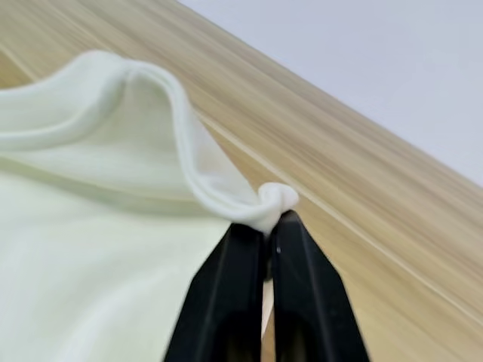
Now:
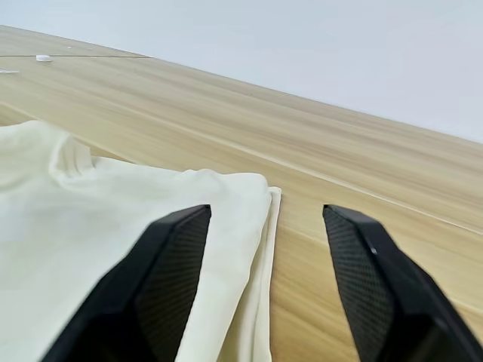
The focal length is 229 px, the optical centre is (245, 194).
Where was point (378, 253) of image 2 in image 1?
on the gripper
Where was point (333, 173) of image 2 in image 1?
[326, 208]
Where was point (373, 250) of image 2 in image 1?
on the gripper
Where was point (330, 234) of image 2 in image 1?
on the gripper
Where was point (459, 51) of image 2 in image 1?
out of view
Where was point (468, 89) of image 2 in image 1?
out of view
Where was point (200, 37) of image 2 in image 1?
out of view
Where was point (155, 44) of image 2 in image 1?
out of view
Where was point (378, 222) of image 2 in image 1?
on the gripper
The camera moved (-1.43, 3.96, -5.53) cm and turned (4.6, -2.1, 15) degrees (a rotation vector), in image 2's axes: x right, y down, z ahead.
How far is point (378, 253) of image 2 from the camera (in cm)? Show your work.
Same point in image 1: it moves with the camera, so can't triangulate
Estimated depth ≈ 6.2 cm
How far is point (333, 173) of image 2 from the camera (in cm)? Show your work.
Same point in image 1: (326, 208)
Lens distortion: small
With the camera's turn undone = (326, 208) rotated by (-4.6, 2.1, -15) degrees = (339, 204)
Parallax in y = 204 - 173 = 31 px
Pixels from centre = 204 - 194 = 10 px
Depth = (focal length × move down - pixels from centre × move ahead) / parallax = (229 × 3.96 - 10 × (-5.53)) / 31 = (906.84 - (-55.3)) / 31 = 962.14 / 31 = 31.0 cm
